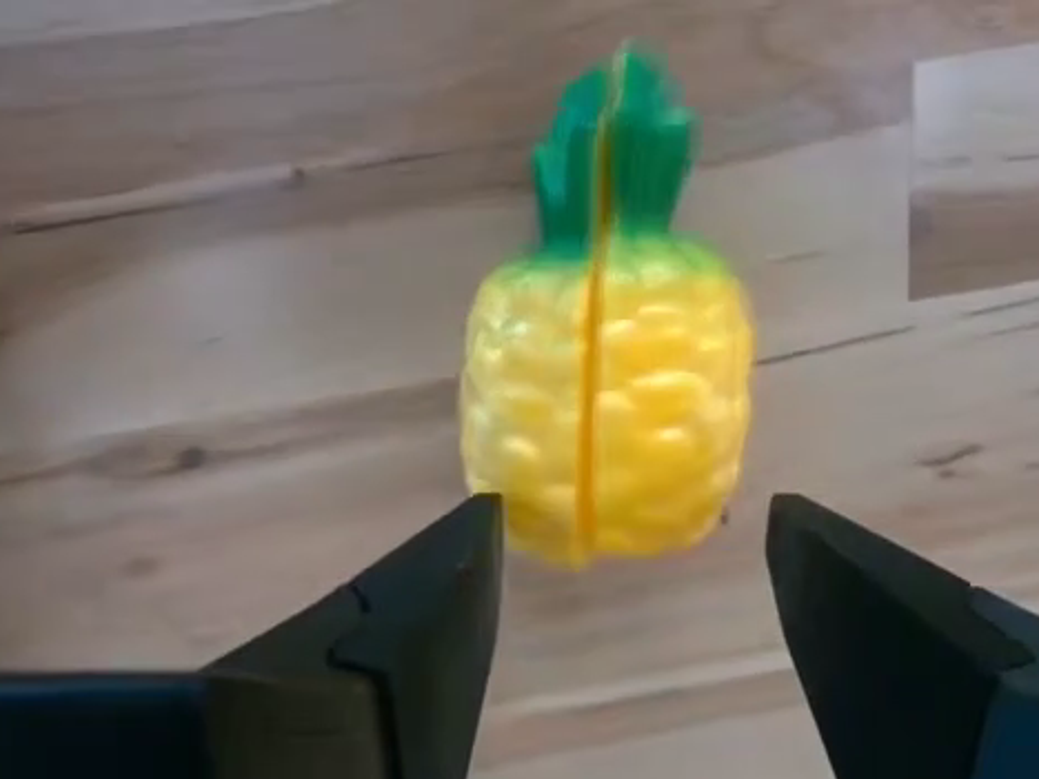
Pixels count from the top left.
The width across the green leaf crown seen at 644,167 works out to twenty-five millimetres.
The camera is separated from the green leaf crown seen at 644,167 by one hundred eleven millimetres.
